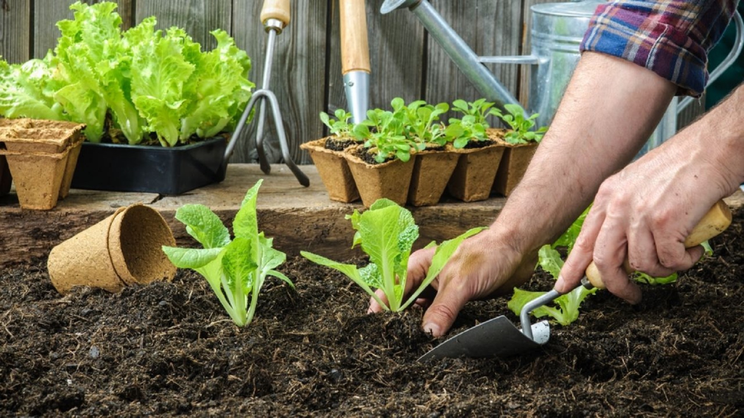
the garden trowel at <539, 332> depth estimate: 109.6cm.
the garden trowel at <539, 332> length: 30.1cm.
